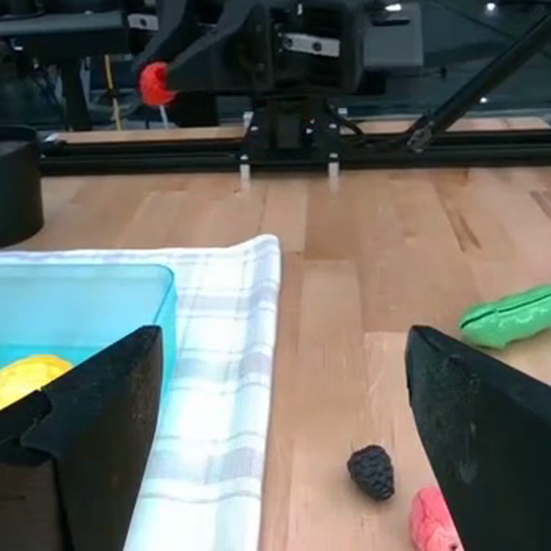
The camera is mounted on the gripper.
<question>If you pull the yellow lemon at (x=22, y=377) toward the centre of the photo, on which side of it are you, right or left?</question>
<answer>Right</answer>
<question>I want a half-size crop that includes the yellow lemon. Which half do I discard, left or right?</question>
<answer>Right</answer>
